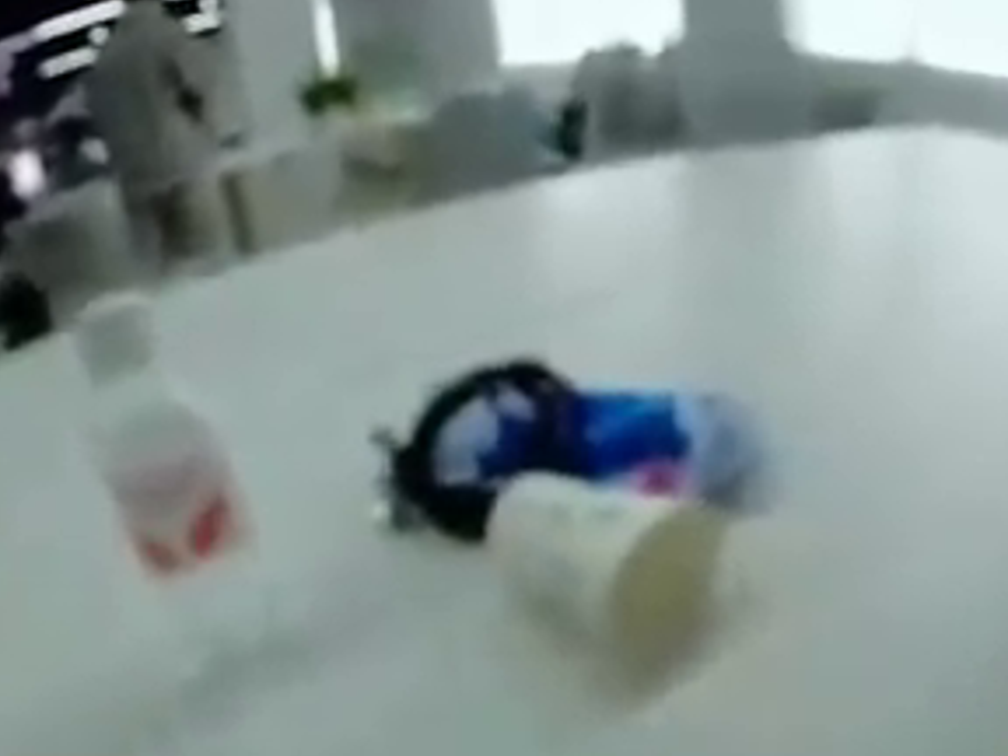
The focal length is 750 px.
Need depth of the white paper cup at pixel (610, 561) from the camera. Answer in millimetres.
279

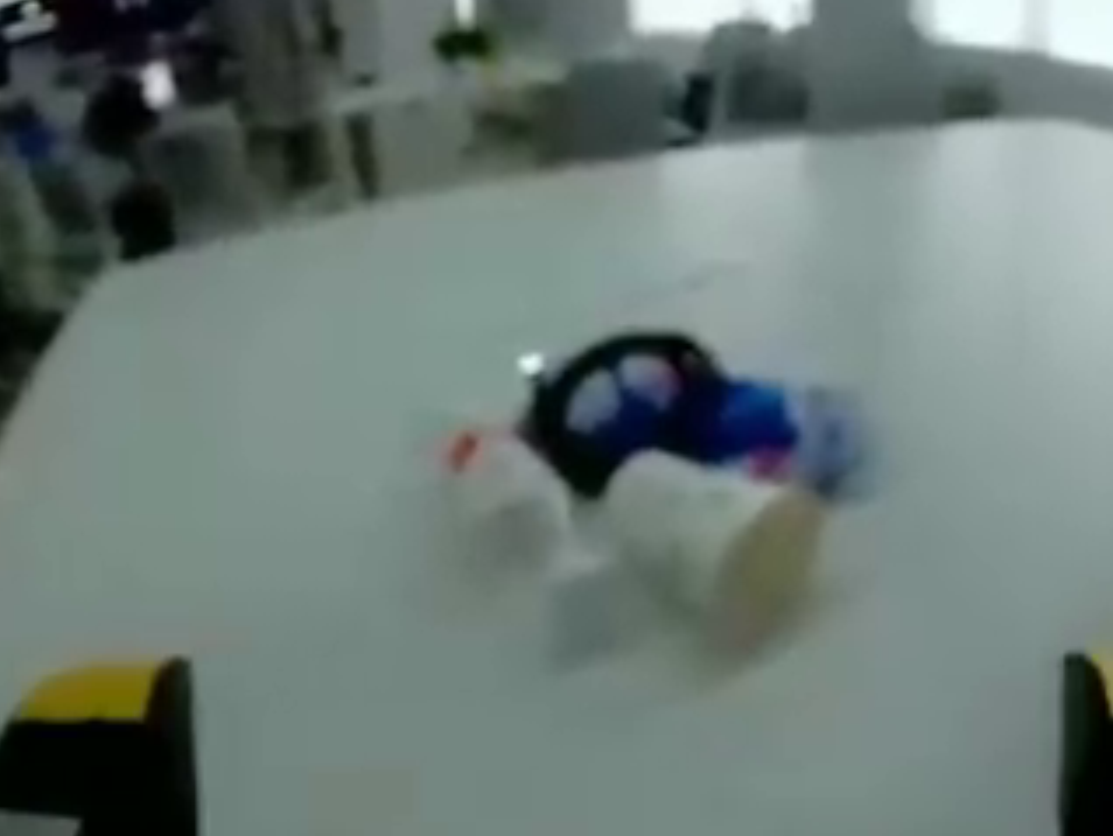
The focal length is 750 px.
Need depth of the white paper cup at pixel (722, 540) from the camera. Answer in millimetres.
287

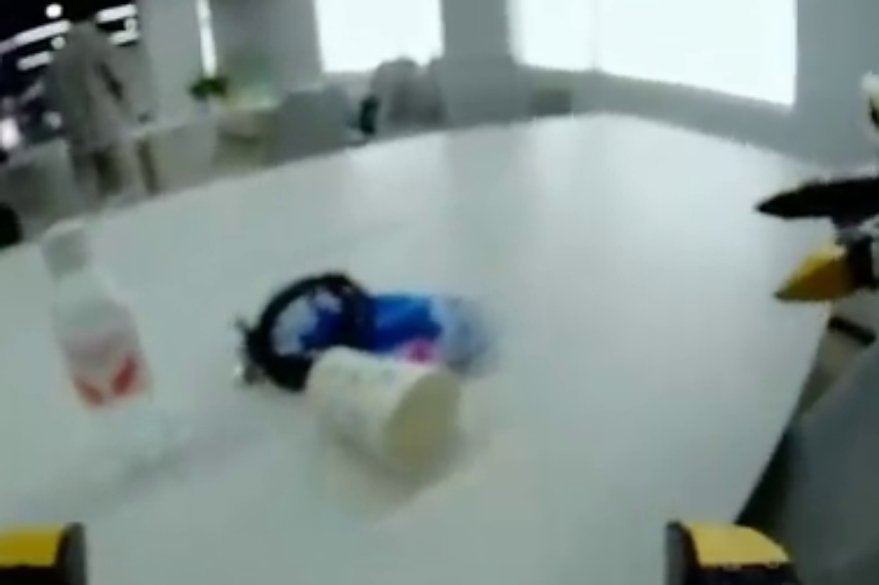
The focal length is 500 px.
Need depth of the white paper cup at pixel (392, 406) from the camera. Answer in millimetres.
279

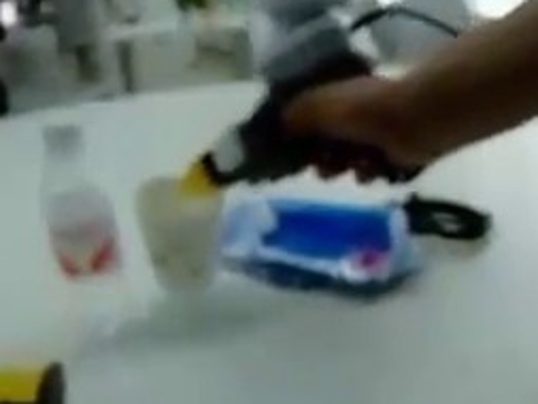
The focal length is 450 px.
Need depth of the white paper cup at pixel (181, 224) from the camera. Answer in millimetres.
339

